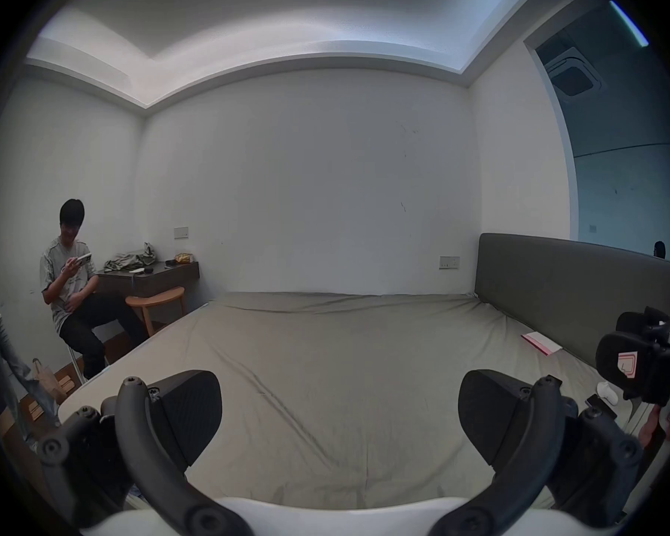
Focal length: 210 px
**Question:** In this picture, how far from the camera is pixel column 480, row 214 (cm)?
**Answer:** 136.4 centimeters.

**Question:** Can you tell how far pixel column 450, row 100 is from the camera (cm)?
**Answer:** 120.2 centimeters.

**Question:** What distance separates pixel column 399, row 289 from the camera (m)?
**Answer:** 1.497 meters.

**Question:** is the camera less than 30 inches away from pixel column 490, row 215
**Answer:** No.

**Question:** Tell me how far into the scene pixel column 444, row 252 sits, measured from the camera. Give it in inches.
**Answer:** 56.5 inches.

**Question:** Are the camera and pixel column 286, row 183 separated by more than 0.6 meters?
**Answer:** Yes.

